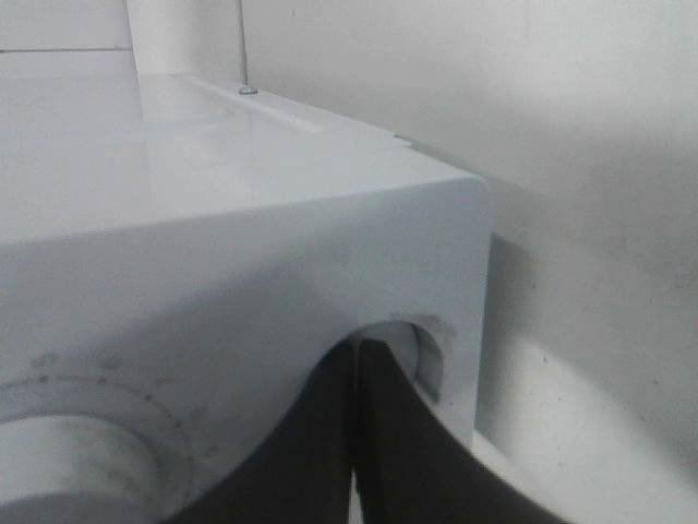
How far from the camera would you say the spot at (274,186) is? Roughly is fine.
approximately 103 mm
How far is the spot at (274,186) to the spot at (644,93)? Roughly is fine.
approximately 67 mm
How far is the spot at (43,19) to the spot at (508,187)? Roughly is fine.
approximately 828 mm
